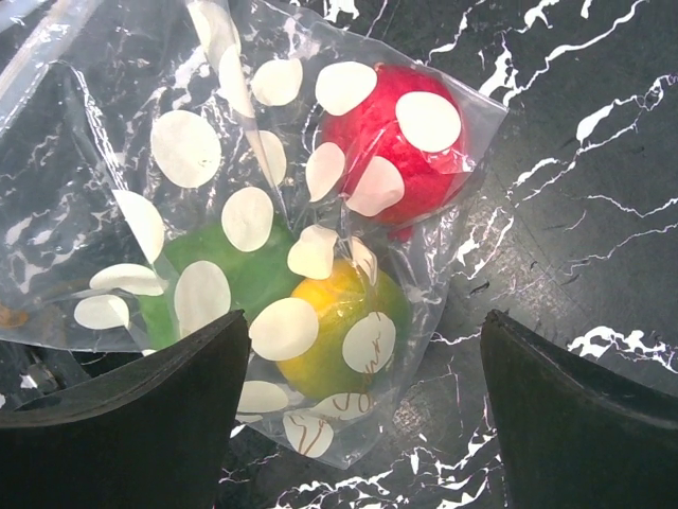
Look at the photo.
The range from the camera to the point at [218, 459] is 11.9 cm.
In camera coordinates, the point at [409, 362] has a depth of 27.1 cm.
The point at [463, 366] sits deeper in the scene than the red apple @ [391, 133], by 7.5 cm.
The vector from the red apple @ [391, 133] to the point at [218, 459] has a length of 13.8 cm.
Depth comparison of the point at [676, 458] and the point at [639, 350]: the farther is the point at [639, 350].
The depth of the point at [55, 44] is 17.2 cm.
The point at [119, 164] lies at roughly 17.3 cm from the camera.
